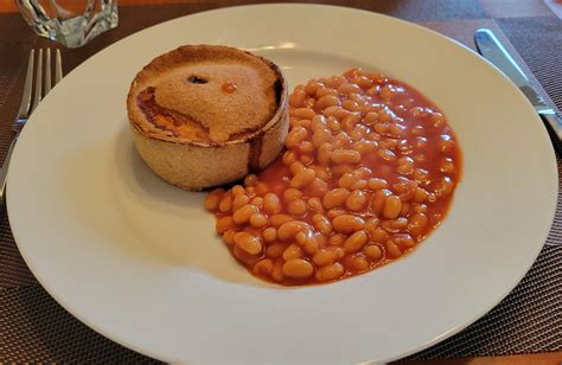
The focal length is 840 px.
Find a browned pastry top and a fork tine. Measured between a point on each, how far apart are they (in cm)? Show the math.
Browned pastry top: at (203, 95), depth ≈ 45.9 cm
Fork tine: at (27, 87), depth ≈ 51.4 cm
Difference across the image ≈ 11.3 cm
Depth difference = 51.4 - 45.9 = 5.5 cm
Total distance = sqrt(difference across the image^2 + depth difference^2) = sqrt(11.3^2 + 5.5^2) = 12.6 cm
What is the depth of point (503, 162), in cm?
44.1
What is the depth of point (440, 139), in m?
0.47
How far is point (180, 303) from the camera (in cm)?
38.4
